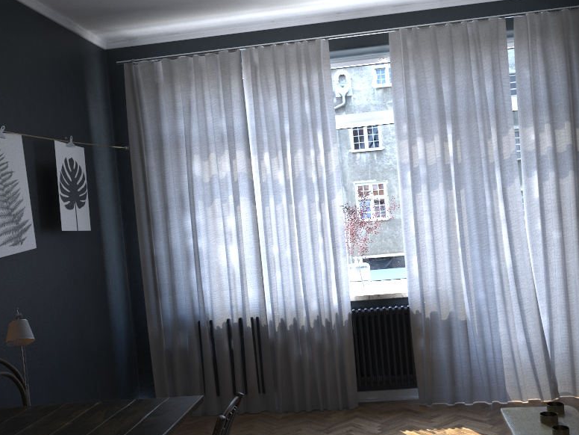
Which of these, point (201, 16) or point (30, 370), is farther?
point (201, 16)

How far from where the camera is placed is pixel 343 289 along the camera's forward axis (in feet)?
16.2

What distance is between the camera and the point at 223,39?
525 centimetres

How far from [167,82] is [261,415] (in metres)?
2.63

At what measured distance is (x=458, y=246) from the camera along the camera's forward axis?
15.7 feet

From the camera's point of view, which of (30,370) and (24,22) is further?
(24,22)

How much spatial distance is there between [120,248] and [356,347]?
79.6 inches

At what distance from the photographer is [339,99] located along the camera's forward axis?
5332mm

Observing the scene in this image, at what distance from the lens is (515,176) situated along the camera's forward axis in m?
4.75

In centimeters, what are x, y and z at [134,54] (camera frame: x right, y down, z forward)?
(-123, -129, 536)

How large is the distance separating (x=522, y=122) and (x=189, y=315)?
2.88m

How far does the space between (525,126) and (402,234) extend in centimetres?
124

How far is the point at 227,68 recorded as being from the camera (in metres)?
5.04

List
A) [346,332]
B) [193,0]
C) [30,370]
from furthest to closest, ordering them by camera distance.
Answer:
[346,332], [193,0], [30,370]

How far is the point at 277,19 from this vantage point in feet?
16.8

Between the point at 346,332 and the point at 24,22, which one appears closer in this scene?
the point at 24,22

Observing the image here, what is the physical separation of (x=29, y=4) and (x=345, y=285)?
112 inches

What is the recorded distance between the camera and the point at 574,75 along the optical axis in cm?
465

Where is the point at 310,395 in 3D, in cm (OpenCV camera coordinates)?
(16, 135, 498)

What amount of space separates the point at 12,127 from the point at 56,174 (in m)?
0.53

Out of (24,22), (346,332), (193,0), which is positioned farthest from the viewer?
(346,332)

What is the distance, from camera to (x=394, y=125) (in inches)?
193

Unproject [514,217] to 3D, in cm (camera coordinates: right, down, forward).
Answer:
(162, 0, 471)
